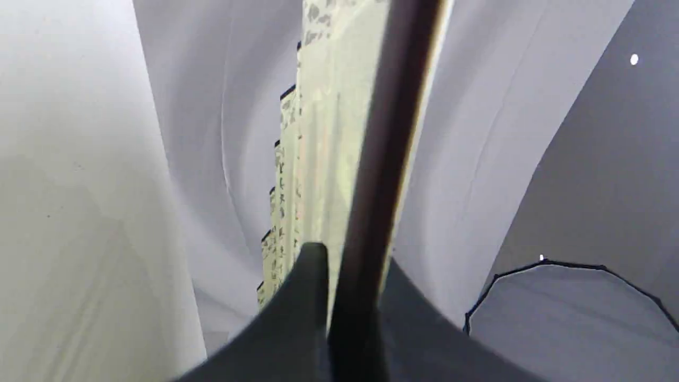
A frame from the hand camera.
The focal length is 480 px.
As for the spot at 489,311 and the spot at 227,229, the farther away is the spot at 489,311.
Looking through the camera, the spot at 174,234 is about 0.43 metres away.
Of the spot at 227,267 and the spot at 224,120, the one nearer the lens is the spot at 224,120.
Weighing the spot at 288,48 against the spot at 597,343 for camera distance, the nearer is the spot at 288,48.
